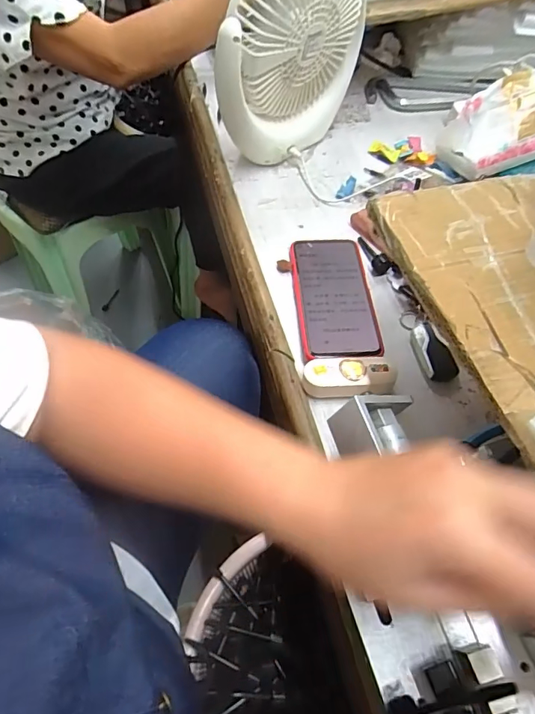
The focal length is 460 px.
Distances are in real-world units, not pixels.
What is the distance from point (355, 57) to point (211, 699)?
73.5cm

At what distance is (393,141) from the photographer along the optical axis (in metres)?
0.63

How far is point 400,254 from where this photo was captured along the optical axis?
341 millimetres

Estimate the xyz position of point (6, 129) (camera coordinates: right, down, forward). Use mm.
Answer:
(-424, -368, 760)

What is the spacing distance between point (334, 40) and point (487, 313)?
0.40 meters

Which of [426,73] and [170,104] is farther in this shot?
[170,104]

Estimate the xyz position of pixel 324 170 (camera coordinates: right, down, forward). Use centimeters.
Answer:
(7.4, -24.3, 60.7)

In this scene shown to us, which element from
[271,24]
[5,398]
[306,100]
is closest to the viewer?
[5,398]

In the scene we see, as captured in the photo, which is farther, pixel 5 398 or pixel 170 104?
pixel 170 104

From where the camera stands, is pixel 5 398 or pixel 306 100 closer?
pixel 5 398

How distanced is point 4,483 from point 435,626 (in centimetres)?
28.1

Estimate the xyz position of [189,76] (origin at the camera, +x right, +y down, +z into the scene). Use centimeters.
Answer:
(-11.5, -41.6, 69.7)

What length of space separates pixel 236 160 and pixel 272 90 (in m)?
0.10

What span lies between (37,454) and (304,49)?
0.49 metres

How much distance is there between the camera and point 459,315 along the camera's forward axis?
30.5 centimetres

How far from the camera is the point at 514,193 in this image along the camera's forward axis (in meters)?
0.38

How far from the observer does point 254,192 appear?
1.871ft

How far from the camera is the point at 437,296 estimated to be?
0.32 meters

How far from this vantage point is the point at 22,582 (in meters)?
0.19

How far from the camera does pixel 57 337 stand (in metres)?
0.32

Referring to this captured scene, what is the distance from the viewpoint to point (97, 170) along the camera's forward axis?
2.700 ft

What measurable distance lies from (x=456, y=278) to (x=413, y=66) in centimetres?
57.3

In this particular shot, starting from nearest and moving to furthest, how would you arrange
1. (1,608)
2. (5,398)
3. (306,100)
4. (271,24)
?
1. (1,608)
2. (5,398)
3. (271,24)
4. (306,100)
